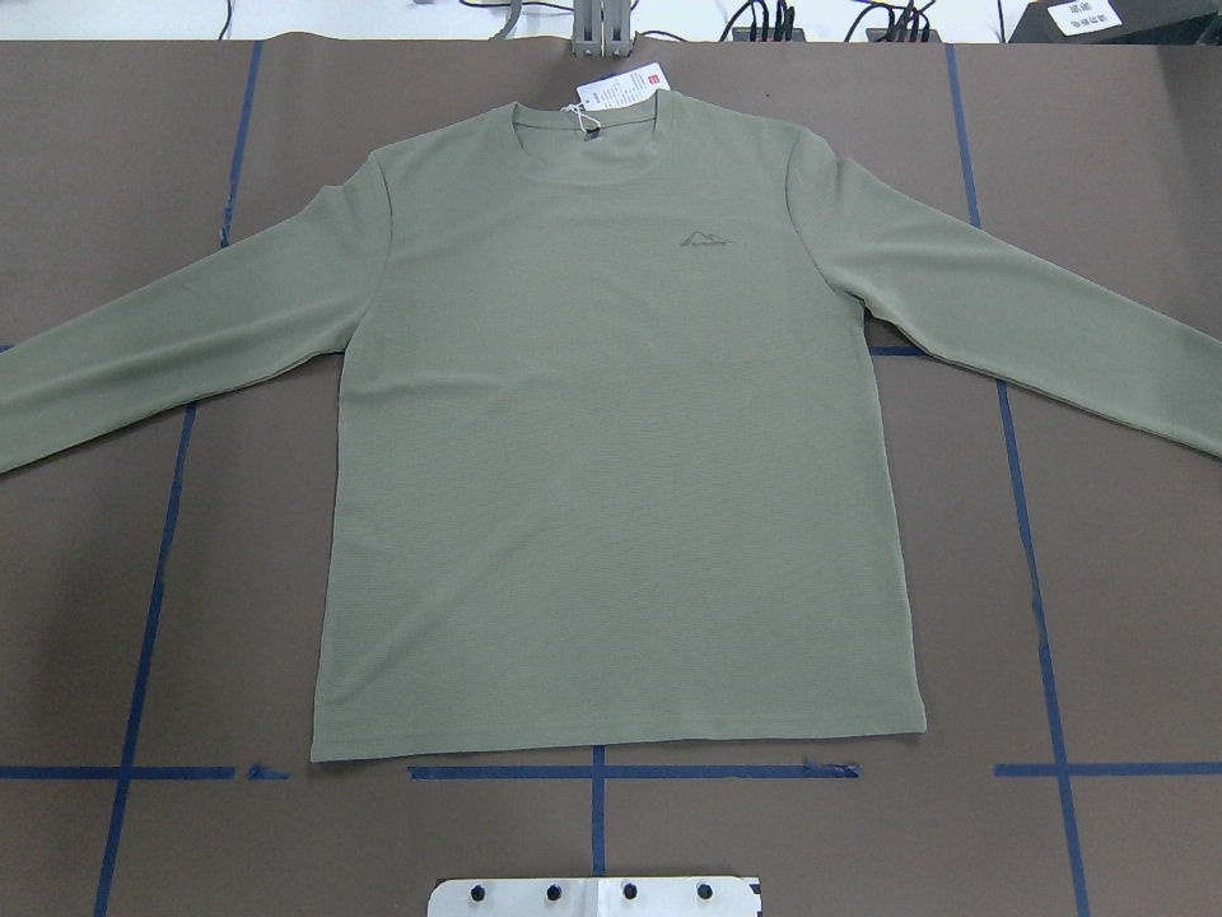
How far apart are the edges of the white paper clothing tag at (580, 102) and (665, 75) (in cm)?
10.3
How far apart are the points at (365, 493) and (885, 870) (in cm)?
56.2
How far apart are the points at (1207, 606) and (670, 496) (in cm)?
50.4
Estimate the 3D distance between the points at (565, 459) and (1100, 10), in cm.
89.6
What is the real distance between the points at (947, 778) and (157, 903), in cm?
65.8
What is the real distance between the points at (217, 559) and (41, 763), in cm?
21.4
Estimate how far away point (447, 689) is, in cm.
77.8
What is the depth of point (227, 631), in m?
0.795
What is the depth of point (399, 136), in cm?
98.8
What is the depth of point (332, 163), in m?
0.979
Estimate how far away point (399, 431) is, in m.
0.864
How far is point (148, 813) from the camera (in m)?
0.739
